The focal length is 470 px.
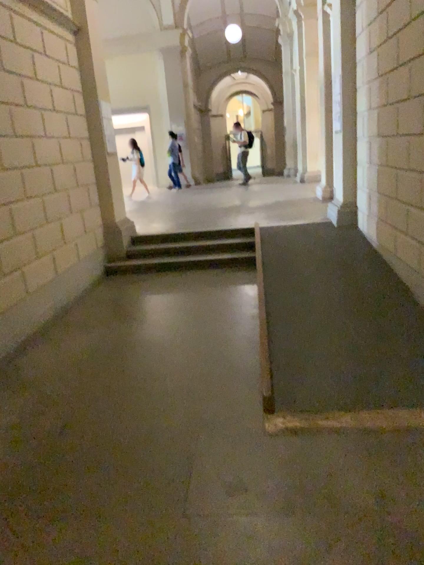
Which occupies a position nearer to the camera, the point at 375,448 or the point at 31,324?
the point at 375,448

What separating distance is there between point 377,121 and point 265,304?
7.33 feet

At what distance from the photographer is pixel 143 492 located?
2.17 meters

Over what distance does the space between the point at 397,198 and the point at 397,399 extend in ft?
7.00

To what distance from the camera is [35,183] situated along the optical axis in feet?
14.8

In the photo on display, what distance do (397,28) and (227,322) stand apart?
112 inches

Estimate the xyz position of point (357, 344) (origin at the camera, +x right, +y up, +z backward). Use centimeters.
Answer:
(103, -48, -331)

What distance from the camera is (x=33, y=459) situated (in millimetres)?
2502

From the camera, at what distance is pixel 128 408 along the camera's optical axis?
292 centimetres

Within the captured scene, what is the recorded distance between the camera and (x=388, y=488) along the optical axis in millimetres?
2066

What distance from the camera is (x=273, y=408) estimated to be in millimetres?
2717

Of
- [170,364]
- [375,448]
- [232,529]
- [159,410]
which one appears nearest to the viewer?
[232,529]

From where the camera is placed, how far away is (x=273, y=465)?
7.45 ft

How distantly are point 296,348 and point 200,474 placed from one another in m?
1.33

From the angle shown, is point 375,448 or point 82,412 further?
point 82,412

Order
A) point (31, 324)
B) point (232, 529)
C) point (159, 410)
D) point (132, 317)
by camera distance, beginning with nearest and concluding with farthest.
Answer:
point (232, 529), point (159, 410), point (31, 324), point (132, 317)

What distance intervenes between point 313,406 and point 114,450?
113cm

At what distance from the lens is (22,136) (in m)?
4.28

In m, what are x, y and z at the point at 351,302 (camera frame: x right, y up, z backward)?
(1.17, -0.22, -3.95)

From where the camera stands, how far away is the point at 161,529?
1951mm

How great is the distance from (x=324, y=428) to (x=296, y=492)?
0.50 meters

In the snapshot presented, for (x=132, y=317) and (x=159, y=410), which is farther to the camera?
(x=132, y=317)

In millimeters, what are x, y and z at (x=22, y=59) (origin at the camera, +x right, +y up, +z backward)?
(-1757, 2017, -4387)
